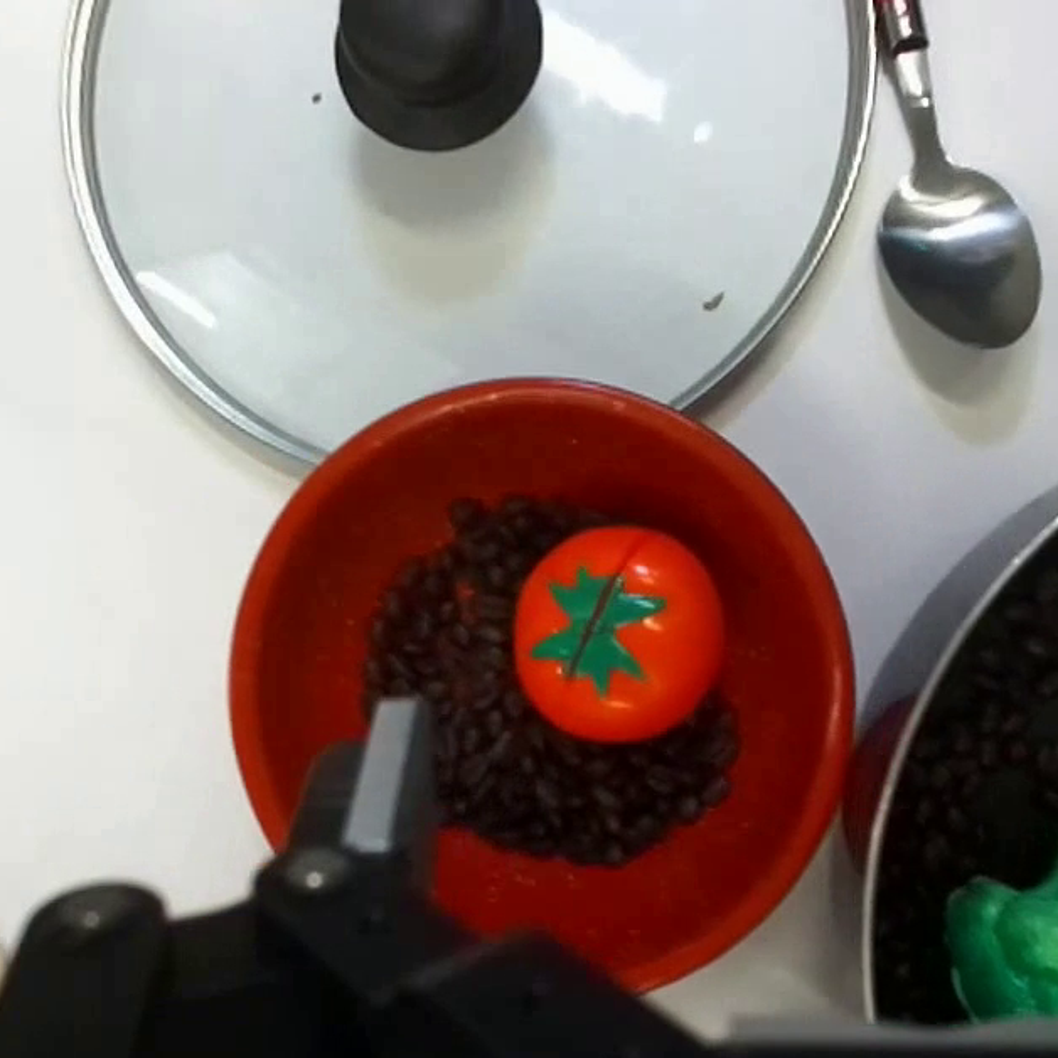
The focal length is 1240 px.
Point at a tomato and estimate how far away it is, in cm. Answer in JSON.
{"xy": [657, 666], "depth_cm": 32.2}
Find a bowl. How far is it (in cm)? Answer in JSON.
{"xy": [305, 641], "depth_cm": 35.4}
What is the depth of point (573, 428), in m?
0.328
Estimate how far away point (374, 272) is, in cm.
38.2
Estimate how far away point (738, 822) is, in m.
0.339
